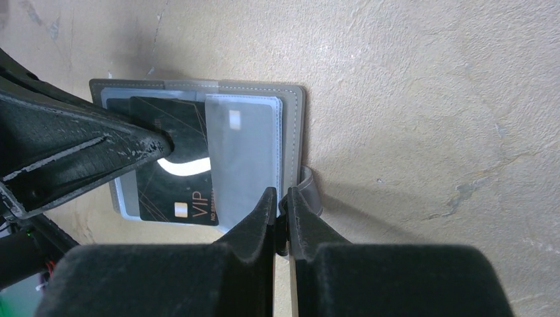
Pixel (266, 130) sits 15.7 centimetres from the camera.
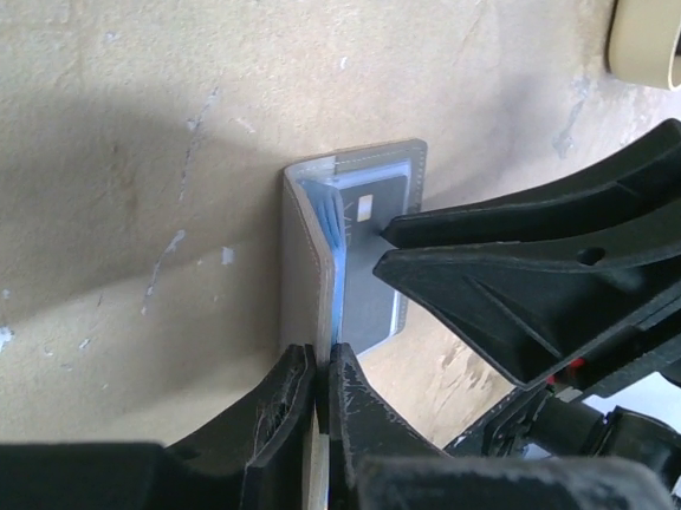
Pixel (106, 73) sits 13.1 centimetres from the camera.
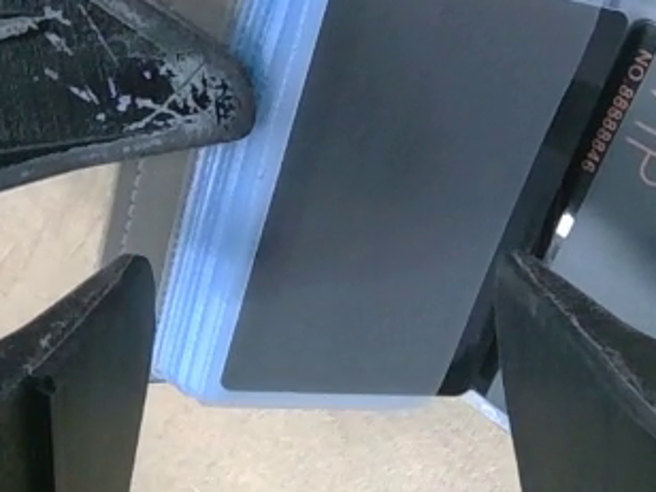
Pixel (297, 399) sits 18.0 centimetres from the camera.
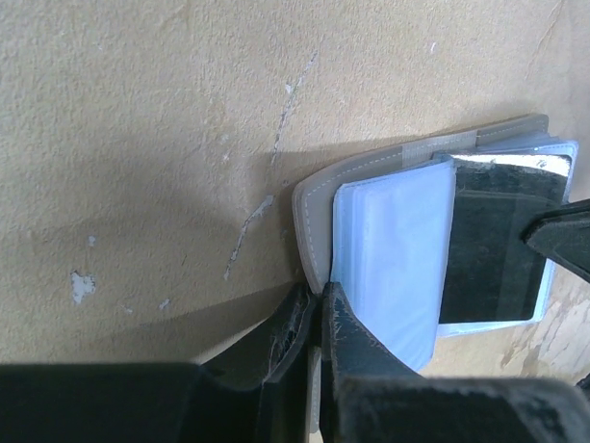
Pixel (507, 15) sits 16.5 centimetres from the camera.
